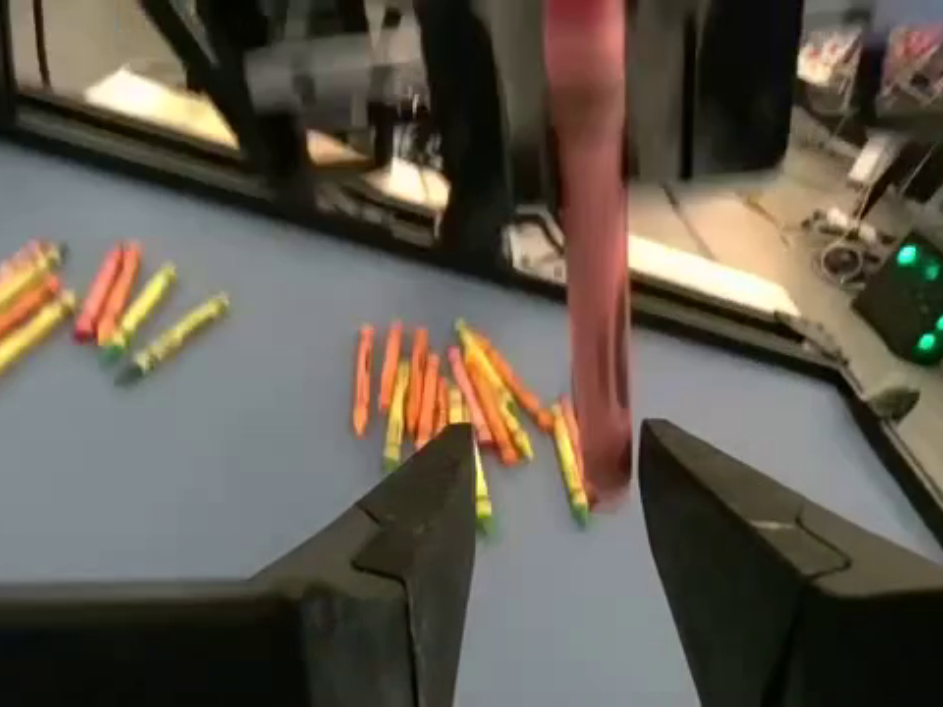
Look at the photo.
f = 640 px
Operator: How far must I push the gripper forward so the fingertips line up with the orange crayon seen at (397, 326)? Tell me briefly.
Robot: It's 31.1 cm.
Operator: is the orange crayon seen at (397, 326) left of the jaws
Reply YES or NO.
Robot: YES
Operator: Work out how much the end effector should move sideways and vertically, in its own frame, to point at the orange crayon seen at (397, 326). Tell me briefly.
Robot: Move the gripper 7.2 cm left and 8.2 cm down.
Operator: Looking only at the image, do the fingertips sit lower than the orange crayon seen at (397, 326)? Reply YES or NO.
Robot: YES.
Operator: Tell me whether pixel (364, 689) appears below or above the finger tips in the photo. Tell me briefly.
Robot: In the photo, pixel (364, 689) is below the finger tips.
